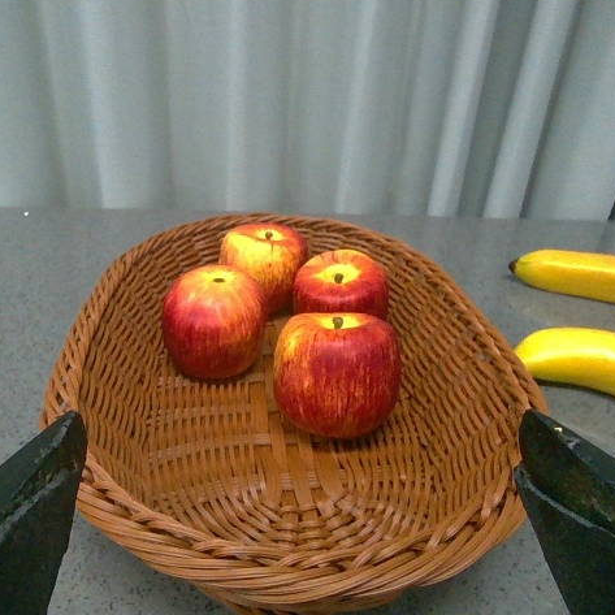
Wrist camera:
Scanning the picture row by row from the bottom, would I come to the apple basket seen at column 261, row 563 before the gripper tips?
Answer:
Yes.
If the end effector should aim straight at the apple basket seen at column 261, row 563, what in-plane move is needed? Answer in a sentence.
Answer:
The move is 0.1 inches to the left and 3.4 inches down.
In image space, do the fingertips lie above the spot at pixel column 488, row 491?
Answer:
Yes.
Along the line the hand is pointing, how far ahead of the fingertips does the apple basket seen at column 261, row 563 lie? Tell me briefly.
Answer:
Close to 1.0 inches.
